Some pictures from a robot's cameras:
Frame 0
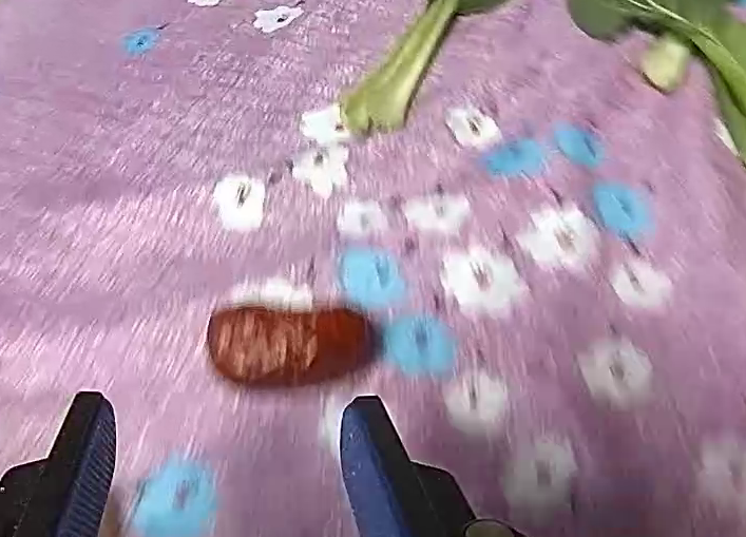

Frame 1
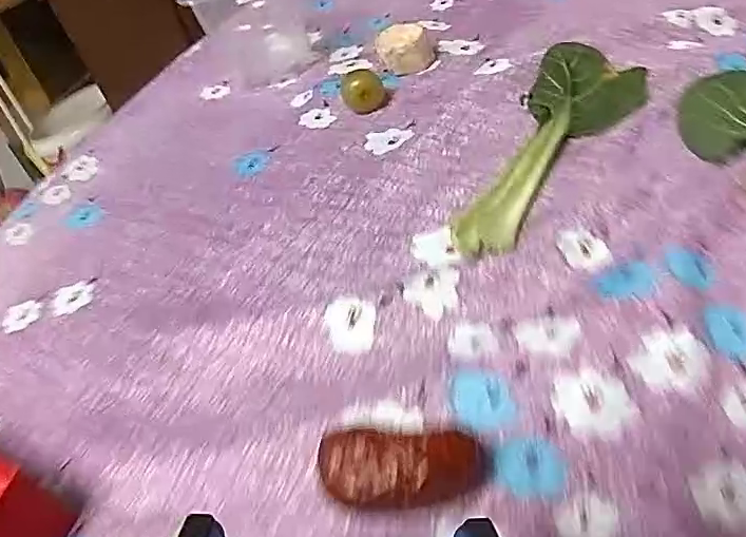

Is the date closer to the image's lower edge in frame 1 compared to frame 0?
yes

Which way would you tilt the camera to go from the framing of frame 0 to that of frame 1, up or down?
up

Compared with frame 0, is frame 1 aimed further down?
no

